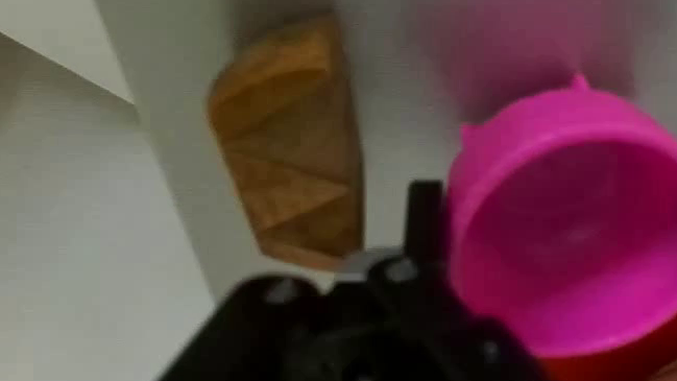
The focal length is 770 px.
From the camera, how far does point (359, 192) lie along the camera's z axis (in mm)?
168

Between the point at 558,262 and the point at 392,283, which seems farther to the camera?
the point at 558,262

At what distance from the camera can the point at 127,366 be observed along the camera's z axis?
2.065ft

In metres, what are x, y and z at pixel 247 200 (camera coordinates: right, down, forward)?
(-0.018, 0.002, 0.161)

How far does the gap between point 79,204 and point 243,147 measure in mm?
556

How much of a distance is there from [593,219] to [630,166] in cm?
1.7

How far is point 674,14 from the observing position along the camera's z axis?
0.14 meters

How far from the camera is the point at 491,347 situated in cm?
9.6

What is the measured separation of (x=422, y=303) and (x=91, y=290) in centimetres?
57.2

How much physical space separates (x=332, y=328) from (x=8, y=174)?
23.80 inches

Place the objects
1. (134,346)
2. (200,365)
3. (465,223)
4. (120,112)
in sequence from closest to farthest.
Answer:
1. (200,365)
2. (465,223)
3. (134,346)
4. (120,112)

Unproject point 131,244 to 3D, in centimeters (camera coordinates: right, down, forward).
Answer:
(-16.9, 4.4, 66.8)

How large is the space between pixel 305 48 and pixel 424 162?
0.06 metres

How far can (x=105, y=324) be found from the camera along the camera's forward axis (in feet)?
2.08

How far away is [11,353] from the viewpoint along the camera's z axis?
2.011ft

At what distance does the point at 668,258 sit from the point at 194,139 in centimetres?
11.1

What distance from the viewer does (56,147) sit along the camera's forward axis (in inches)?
26.86

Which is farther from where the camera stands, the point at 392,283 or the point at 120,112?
the point at 120,112

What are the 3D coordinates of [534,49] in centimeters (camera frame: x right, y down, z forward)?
(4.1, -2.9, 15.4)

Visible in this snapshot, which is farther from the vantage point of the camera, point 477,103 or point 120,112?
point 120,112

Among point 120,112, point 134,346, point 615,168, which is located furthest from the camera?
point 120,112

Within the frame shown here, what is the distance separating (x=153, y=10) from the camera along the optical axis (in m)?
0.15

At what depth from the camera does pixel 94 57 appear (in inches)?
23.92
